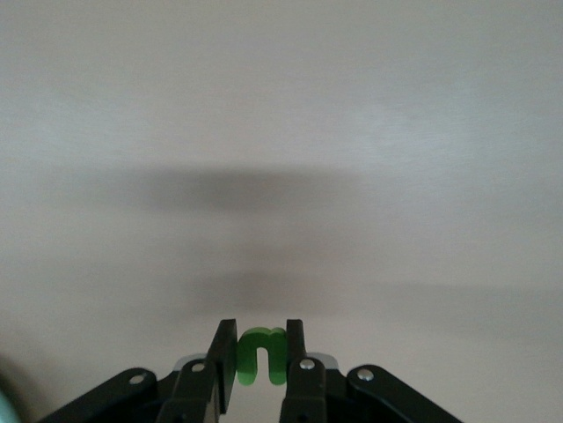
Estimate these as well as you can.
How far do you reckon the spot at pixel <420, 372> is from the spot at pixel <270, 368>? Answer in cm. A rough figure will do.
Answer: roughly 16 centimeters
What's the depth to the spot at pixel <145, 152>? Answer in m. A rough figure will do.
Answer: roughly 0.25 meters
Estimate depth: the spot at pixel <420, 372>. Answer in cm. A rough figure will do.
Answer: roughly 25 centimeters
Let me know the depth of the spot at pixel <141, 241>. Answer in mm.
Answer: roughly 262 millimeters
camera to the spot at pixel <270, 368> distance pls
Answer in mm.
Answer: roughly 148 millimeters
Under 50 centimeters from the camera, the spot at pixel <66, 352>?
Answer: yes
